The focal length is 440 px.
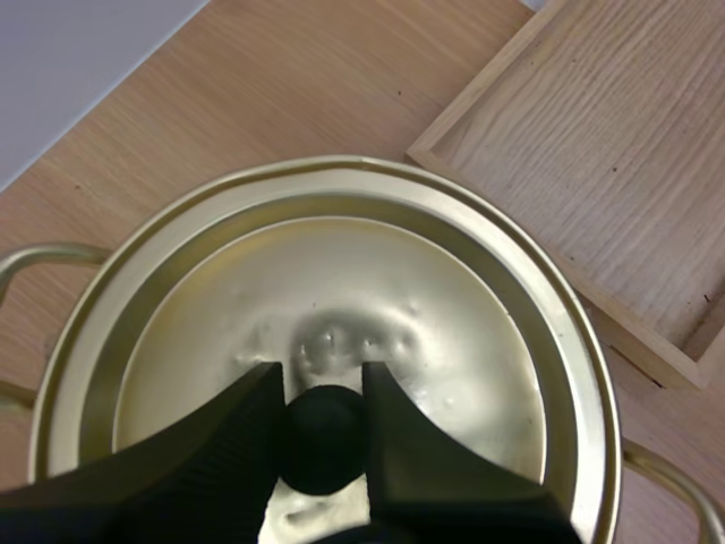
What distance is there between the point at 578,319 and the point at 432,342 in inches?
1.80

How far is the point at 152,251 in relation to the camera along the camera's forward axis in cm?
13.6

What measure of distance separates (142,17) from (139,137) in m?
0.072

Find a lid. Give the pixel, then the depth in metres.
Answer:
[373, 295], 0.139 metres

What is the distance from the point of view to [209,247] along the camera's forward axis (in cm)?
14.0

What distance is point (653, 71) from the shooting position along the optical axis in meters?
0.224

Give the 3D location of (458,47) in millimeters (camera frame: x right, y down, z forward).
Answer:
(47, -121, 237)

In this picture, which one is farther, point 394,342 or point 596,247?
point 596,247

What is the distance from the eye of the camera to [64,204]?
21.8 centimetres

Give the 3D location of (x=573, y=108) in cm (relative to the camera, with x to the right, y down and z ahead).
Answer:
(10.2, -8.2, 22.0)

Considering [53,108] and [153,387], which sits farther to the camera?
[53,108]

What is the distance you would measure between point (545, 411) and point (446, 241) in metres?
0.060

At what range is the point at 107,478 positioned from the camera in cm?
6.5

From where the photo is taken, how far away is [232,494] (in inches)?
3.51

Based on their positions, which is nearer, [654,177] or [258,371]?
[258,371]

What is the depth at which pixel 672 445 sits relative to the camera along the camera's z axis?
196mm

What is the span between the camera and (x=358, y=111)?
0.751 feet
